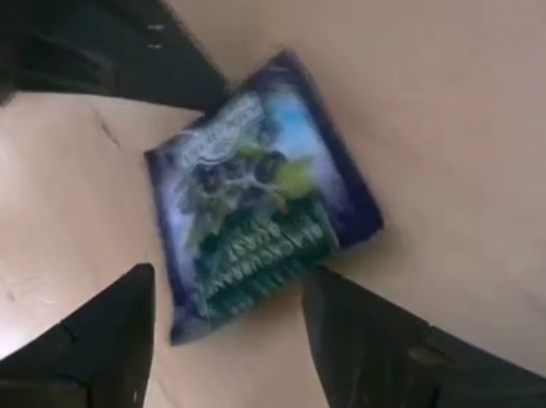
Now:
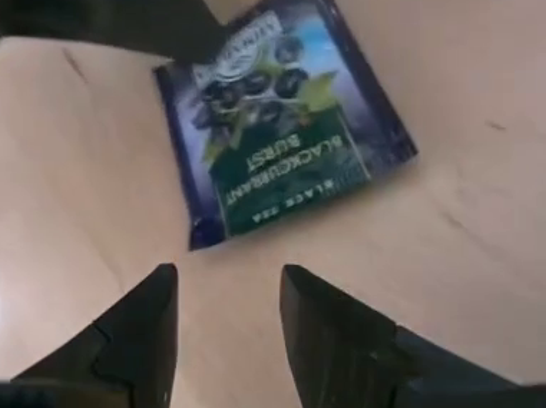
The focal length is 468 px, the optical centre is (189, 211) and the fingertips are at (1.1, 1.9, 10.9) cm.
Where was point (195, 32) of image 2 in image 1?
[196, 83]
